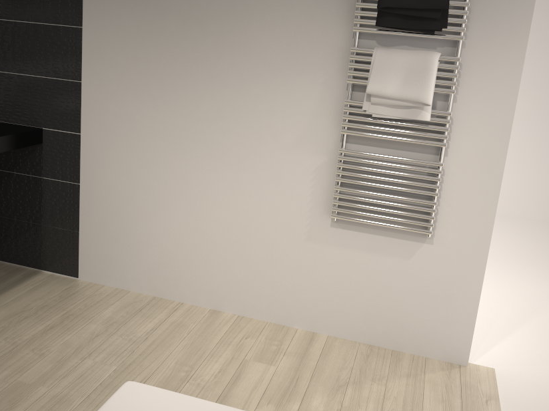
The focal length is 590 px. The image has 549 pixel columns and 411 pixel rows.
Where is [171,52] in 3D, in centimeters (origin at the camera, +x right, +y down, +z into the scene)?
(-51, -76, 289)

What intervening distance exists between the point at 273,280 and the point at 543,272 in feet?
7.30

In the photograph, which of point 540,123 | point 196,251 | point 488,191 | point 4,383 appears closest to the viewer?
point 4,383

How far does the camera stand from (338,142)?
2.78 meters

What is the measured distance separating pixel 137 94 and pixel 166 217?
26.0 inches

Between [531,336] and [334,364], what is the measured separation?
121 centimetres

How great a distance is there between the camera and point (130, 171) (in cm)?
312

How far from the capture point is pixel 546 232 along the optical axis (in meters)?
5.15

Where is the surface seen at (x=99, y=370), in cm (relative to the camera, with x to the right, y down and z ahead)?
(-75, 70, 255)

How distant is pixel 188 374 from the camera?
2591 millimetres

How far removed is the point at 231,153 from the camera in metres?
2.93

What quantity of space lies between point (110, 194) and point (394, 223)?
4.96ft

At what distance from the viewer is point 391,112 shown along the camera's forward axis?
2605 mm

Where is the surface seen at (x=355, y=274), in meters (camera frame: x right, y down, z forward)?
(0.40, 0.34, 2.92)

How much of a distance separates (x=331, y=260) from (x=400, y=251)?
34 cm

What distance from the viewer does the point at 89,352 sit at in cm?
268

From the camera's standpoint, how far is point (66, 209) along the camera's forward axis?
3.28 metres

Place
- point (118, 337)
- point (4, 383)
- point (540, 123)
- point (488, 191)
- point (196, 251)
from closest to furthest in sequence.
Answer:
point (4, 383)
point (488, 191)
point (118, 337)
point (196, 251)
point (540, 123)

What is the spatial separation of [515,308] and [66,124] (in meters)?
2.80

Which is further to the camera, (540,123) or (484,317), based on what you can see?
(540,123)

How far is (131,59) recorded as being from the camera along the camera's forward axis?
2951 millimetres

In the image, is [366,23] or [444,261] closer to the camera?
[366,23]

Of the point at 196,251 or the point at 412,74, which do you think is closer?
the point at 412,74
